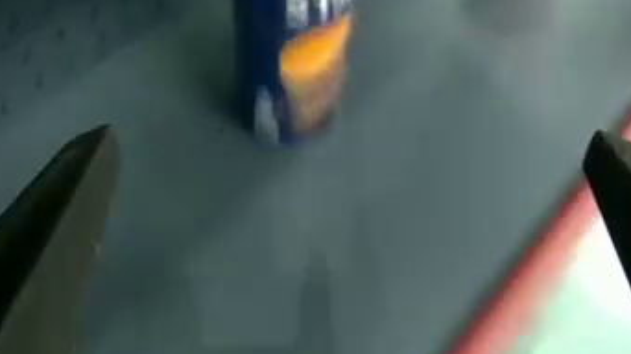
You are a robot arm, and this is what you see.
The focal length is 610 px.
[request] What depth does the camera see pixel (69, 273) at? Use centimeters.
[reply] ~9.9 cm.
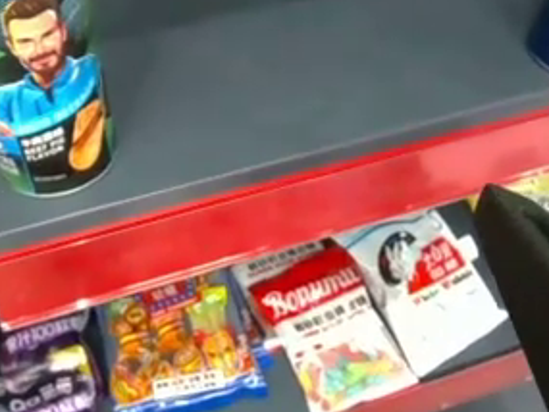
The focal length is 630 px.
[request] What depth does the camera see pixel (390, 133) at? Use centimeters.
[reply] ~34.8 cm.
